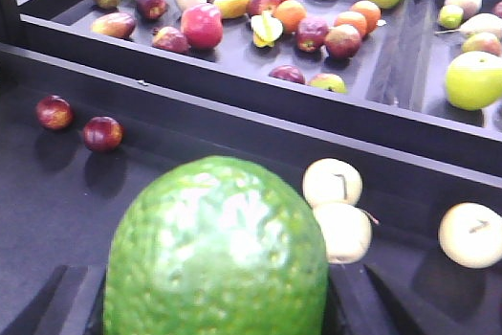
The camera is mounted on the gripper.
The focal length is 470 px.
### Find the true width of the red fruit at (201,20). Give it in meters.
0.089 m

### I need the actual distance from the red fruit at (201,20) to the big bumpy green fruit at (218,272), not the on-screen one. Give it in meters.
0.973 m

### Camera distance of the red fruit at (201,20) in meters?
1.014 m

